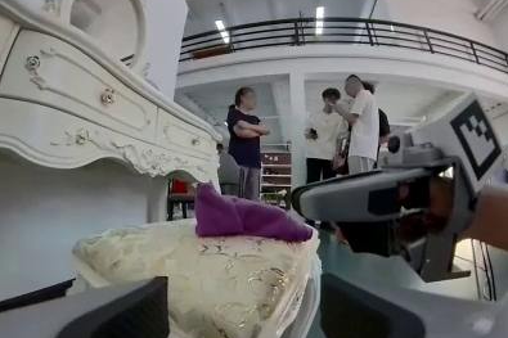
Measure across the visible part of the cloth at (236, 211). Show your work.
Actual size ~ 11.7 cm
Edges: (194, 209), (289, 215)
Apparent size = sqrt((289 - 194)**2 + (215 - 209)**2) = 95 px
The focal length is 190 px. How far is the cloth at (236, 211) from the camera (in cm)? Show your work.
Distance = focal length * actual size / apparent size = 190 * 11.7 / 95 = 23.4 cm
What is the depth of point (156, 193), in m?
1.04
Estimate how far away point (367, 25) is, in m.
2.86
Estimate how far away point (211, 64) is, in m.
3.04
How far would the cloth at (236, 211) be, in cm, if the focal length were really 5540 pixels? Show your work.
Distance = focal length * actual size / apparent size = 5540 * 11.7 / 95 = 682.3 cm
